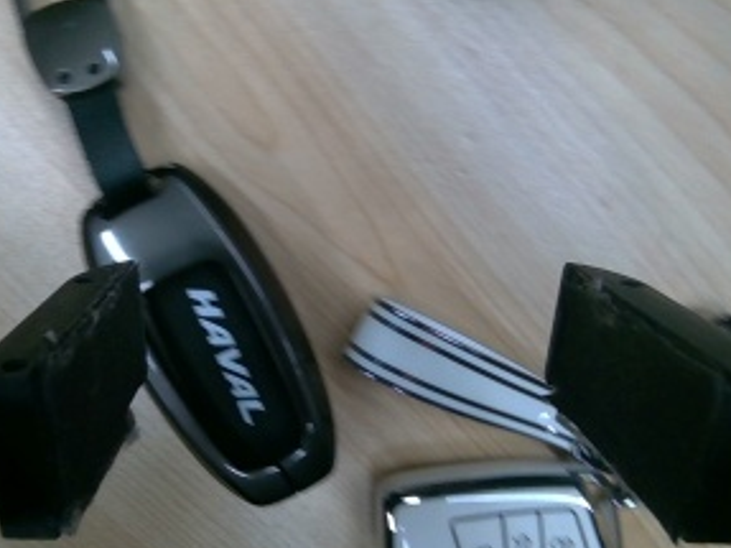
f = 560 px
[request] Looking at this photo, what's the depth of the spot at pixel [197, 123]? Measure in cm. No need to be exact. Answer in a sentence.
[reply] The spot at pixel [197, 123] lies at roughly 13 centimetres from the camera.
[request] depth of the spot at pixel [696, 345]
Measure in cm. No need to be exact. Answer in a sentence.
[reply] Measured from the camera, the spot at pixel [696, 345] is 7 centimetres away.
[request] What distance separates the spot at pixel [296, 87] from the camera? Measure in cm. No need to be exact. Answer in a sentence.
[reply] The depth of the spot at pixel [296, 87] is 14 centimetres.
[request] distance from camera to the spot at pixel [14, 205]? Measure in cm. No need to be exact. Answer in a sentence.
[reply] The camera depth at the spot at pixel [14, 205] is 13 centimetres.
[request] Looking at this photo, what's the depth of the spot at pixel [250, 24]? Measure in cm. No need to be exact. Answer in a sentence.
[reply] The spot at pixel [250, 24] sits 13 centimetres from the camera.
